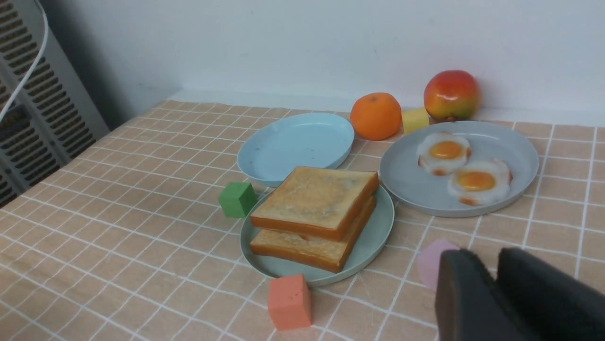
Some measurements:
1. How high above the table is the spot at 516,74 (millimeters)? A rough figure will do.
around 51 mm
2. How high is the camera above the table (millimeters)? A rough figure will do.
around 350 mm
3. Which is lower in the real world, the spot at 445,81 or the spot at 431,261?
the spot at 431,261
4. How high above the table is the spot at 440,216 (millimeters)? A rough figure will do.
around 0 mm
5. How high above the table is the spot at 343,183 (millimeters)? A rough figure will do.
around 45 mm
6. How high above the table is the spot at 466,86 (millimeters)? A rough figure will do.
around 61 mm
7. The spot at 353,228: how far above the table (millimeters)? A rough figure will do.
around 21 mm
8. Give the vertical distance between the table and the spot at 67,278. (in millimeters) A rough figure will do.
around 0 mm
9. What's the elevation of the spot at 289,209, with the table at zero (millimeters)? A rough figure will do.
around 48 mm
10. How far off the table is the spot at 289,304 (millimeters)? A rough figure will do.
around 33 mm
